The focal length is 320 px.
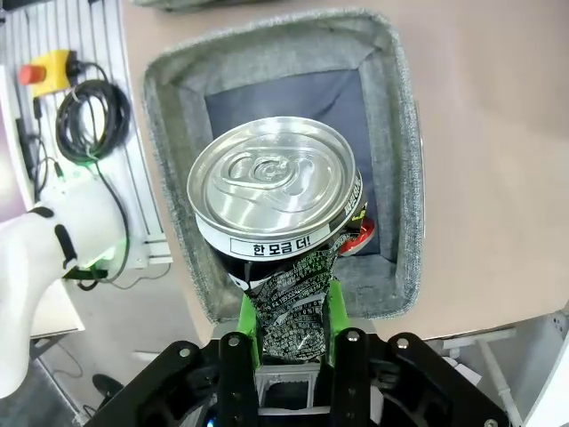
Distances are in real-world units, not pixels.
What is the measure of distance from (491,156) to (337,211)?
30.2 cm

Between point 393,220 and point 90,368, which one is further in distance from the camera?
point 90,368

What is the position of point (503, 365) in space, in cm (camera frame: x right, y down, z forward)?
(127.7, 84.9, 144.0)

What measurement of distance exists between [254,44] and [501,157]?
0.963ft

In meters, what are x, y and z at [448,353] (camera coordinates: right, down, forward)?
(0.853, 0.698, 1.435)

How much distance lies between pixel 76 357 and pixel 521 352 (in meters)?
2.859

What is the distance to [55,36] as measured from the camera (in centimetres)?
43.2

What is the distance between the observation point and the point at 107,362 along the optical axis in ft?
5.639

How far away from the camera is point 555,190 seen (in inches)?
12.02

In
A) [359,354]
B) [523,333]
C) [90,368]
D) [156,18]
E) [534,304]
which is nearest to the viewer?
[359,354]

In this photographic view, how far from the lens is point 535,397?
4.129 ft

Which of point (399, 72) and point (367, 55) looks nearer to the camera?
point (399, 72)

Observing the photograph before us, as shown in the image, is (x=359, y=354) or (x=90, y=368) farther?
(x=90, y=368)

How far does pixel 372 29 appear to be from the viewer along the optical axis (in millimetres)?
227

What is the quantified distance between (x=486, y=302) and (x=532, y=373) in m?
1.736

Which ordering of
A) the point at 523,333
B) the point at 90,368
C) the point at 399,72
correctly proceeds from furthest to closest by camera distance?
the point at 90,368
the point at 523,333
the point at 399,72

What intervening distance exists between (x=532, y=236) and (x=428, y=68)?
25.2cm

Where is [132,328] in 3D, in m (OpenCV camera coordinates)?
(-0.830, 0.593, 1.555)

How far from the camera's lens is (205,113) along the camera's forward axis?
1.042 feet

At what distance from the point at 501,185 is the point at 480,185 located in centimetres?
3.0

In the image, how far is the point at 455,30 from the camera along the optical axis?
0.868 feet

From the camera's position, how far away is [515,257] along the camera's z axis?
13.53 inches

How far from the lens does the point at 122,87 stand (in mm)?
463
